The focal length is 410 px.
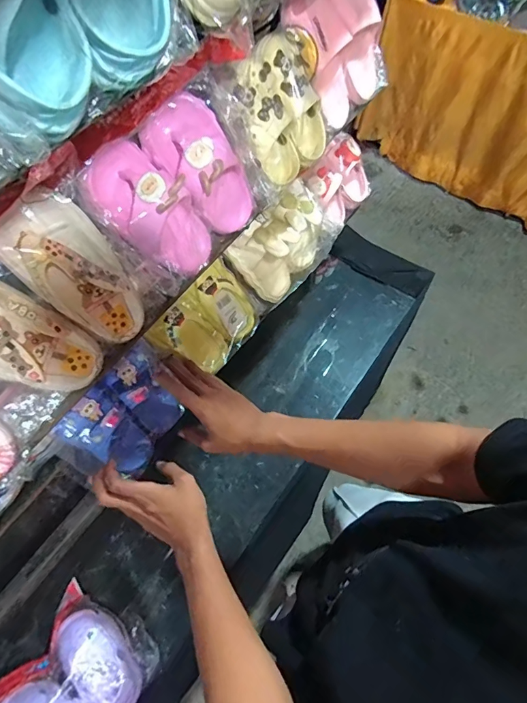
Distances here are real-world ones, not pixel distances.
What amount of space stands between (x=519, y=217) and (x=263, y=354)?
163.4 cm

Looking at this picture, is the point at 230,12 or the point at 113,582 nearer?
the point at 230,12

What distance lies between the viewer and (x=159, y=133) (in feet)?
1.453

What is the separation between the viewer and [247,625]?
1.387 feet

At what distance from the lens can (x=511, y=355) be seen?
64.00 inches

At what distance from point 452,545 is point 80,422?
17.89 inches

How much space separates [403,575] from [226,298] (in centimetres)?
48.7

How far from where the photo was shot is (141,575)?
726 millimetres

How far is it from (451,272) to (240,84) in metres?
1.590

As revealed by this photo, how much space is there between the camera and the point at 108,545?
0.740m

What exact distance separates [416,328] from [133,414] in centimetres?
137.5

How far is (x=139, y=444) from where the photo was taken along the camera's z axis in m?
0.620

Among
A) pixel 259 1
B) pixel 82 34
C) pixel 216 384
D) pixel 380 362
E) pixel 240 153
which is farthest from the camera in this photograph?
pixel 380 362

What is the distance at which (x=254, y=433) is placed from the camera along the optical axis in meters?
0.516

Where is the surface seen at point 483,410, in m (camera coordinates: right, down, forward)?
(0.820, 0.220, 1.521)

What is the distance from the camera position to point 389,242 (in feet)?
6.112

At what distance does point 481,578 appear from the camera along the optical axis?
0.273 meters

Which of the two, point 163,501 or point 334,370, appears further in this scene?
point 334,370

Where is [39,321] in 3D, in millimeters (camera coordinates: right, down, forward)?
(-212, -28, 386)

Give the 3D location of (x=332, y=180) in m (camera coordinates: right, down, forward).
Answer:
(0.131, -0.323, 0.771)

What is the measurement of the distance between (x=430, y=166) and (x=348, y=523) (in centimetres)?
193.8

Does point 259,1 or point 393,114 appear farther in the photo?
point 393,114

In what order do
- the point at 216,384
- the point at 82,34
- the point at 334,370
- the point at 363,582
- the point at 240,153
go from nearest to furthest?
1. the point at 82,34
2. the point at 363,582
3. the point at 240,153
4. the point at 216,384
5. the point at 334,370
